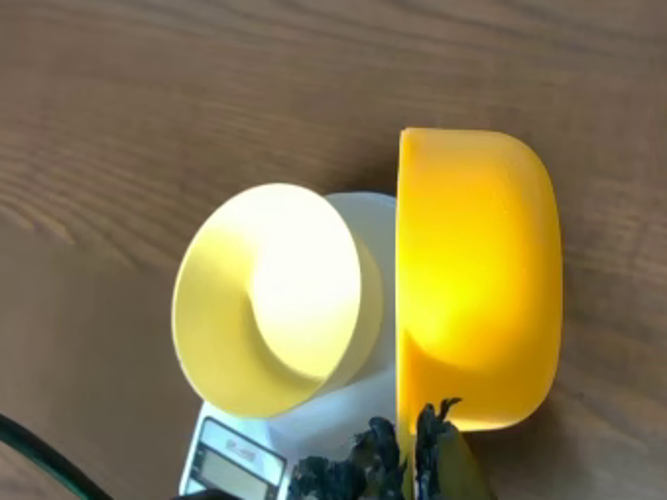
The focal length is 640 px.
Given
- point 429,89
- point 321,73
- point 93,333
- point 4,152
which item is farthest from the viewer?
point 4,152

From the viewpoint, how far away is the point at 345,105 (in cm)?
42.8

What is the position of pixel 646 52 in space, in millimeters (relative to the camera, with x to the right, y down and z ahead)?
(170, -107, 331)

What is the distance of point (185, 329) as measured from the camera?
35.3 centimetres

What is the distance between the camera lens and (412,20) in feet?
1.364

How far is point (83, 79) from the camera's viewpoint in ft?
1.922

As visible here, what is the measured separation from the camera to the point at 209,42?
0.511 meters

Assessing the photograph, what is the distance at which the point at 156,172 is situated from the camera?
509 millimetres

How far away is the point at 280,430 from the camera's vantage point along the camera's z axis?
366 millimetres

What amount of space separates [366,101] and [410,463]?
14.09 inches

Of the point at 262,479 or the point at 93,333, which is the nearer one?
the point at 262,479

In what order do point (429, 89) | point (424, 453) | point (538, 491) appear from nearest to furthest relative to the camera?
point (424, 453), point (538, 491), point (429, 89)

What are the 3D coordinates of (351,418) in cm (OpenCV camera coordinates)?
(1.0, 8.9, 33.8)

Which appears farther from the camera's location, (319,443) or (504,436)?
(319,443)

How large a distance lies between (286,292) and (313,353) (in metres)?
0.038

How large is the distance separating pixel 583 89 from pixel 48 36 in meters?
0.513

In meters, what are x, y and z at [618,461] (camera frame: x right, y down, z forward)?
(0.137, 0.102, 0.295)

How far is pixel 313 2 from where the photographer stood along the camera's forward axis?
0.464 metres

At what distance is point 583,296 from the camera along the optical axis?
0.321 metres

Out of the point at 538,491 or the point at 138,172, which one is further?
the point at 138,172

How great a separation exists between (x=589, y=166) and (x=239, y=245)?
19.7 cm

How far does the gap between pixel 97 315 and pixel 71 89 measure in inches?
8.58

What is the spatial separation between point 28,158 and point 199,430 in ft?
1.099
